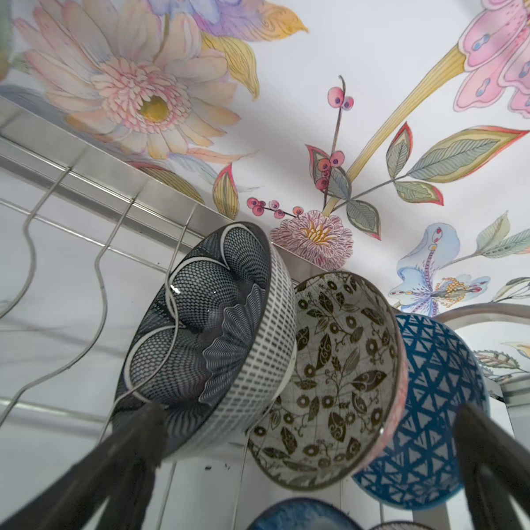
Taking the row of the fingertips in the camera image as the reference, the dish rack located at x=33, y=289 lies above it.
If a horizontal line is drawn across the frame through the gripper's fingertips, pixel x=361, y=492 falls below it.
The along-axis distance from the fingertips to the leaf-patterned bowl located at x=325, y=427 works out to 65 mm.
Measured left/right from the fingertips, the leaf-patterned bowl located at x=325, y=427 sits 14 mm to the right.
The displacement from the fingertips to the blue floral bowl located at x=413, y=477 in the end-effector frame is 76 mm to the right, 137 mm down and 55 mm forward.
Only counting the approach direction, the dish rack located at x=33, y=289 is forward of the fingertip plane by 93 mm.
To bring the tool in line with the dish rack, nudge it left.
